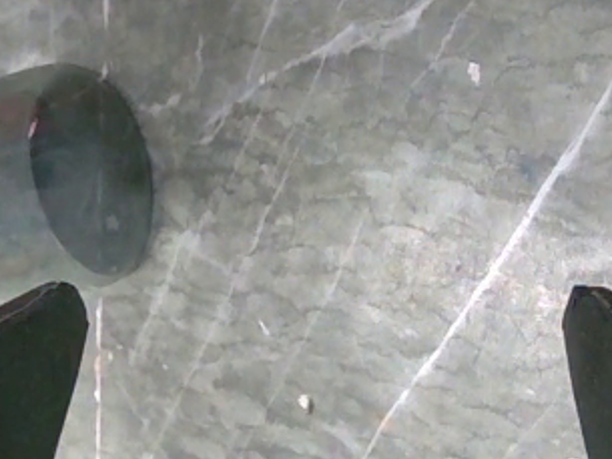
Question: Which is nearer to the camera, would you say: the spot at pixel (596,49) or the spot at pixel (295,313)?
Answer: The nearer one is the spot at pixel (596,49).

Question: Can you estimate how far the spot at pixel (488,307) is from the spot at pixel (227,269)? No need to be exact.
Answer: About 4 inches apart.

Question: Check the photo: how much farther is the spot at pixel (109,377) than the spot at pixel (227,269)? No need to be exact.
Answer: 3 inches behind.

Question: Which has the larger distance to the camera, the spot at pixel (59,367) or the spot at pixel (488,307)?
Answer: The farther one is the spot at pixel (488,307).

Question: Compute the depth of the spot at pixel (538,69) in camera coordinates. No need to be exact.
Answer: Maybe 8 inches.

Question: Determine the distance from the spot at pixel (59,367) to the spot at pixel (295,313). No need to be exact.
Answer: About 6 inches.

